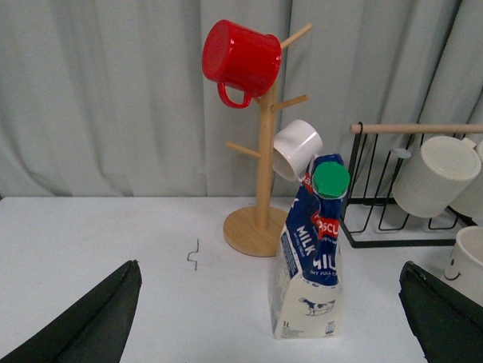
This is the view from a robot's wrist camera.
For the small white mug at (298, 141) and the green cap at (332, 177) to be equally far from the camera by moving only the green cap at (332, 177), should the green cap at (332, 177) go away from the camera or toward the camera? Answer in JSON.
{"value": "away from the camera"}
With focus locked on the small white mug at (298, 141), does the green cap at (332, 177) sit in front of the focus or behind the focus? Answer in JSON.
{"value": "in front of the focus"}
With scissors working down from the picture's top, which of the small white mug at (298, 141) or the cup at (241, 57) do they reach first? Answer in JSON.
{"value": "the cup"}
The green cap at (332, 177) sits toward which compass direction, east or west, if this photo was taken with the camera level and looking north? Answer in JSON.
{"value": "east"}
If the camera image is displayed rotated a half-turn, which side, right or left, would the green cap at (332, 177) be on relative to the cup at (241, 57)? Answer in JSON.
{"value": "left"}
If the screen darkens row by row starting at the bottom, which of the cup at (241, 57) or the green cap at (332, 177) goes dark first? Answer in JSON.
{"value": "the green cap"}
